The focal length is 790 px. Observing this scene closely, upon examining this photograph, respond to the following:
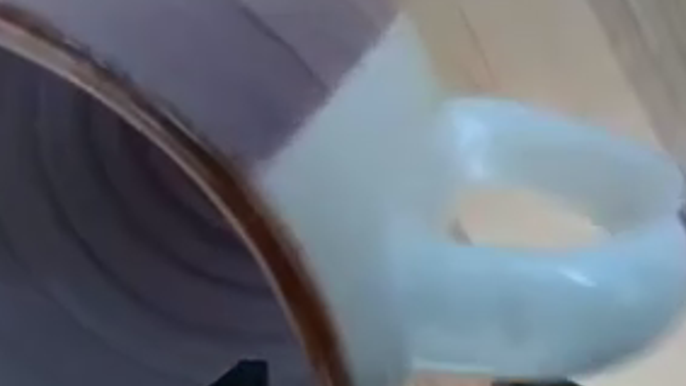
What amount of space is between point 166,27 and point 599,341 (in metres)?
0.052

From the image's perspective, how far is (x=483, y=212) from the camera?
0.168 metres

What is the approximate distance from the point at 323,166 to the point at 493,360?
0.027 metres

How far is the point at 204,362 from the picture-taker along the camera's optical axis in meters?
0.131

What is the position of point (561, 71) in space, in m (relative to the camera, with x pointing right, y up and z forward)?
(0.041, 0.023, 0.154)

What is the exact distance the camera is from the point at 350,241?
7.3 cm

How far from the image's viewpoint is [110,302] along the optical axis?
0.436 ft

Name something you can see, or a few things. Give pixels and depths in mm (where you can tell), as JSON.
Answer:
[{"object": "lavender mug", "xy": [78, 176], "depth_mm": 135}, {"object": "pale handle", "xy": [563, 260]}]

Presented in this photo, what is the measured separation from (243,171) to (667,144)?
0.113m

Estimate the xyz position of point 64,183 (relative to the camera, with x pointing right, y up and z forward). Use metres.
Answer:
(-0.048, 0.002, 0.132)

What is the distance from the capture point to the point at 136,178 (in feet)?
0.471

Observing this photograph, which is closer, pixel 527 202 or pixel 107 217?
pixel 107 217

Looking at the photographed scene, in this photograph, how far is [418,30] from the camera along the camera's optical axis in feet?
0.521

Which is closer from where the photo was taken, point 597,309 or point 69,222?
point 597,309

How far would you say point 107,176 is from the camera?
5.49 inches

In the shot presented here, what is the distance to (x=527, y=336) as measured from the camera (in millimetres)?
79

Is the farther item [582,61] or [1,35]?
[582,61]

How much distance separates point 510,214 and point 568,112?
0.95 inches
